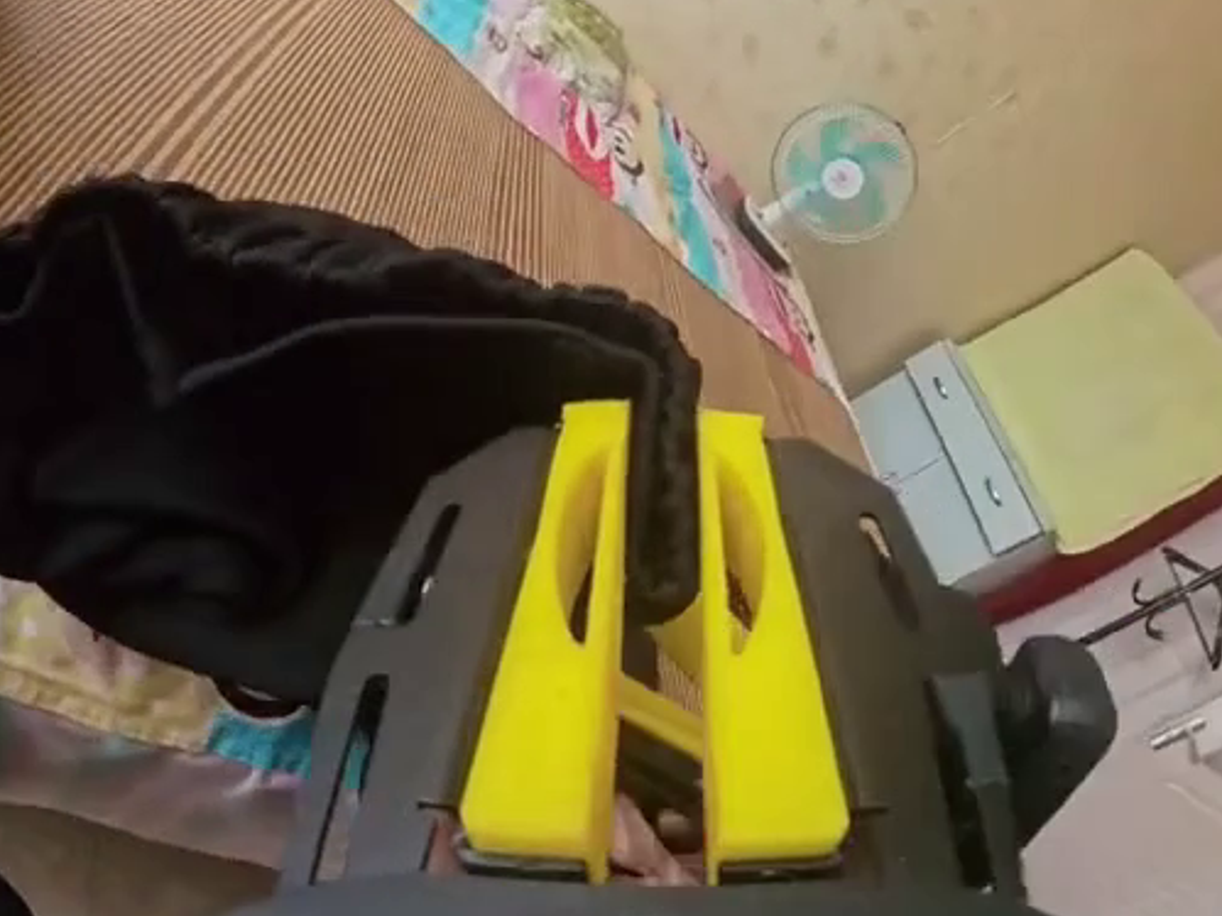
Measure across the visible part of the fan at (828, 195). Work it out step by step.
Actual span: about 36.3 cm
Edges: (798, 120), (848, 242)
Span in the image = sqrt((848 - 798)^2 + (242 - 120)^2) = 132 px
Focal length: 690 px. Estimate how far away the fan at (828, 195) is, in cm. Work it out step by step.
Depth = focal length * actual span / span in the image = 690 * 36.3 / 132 = 189.7 cm
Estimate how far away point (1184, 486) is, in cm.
205.8
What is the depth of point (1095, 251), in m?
2.441
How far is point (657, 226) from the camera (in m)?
1.275
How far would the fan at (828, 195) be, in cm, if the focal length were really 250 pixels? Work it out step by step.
Depth = focal length * actual span / span in the image = 250 * 36.3 / 132 = 68.8 cm
